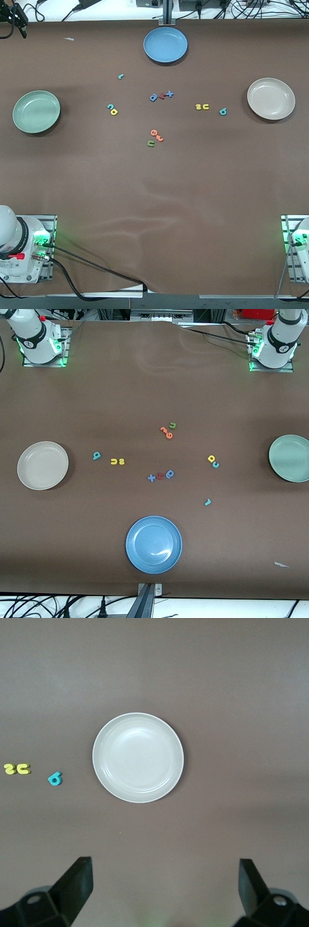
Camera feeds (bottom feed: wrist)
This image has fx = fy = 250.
can u tell if the empty beige plate @ (137, 757) is left or right of gripper
=> left
In gripper-forward terms, how far away is the empty beige plate @ (137, 757) from the tips? Use centimetres. No need to be exact. Leave out the unit.
=> 40
The empty beige plate @ (137, 757): does the gripper go up or down in its camera picture to point straight at it?
=> up
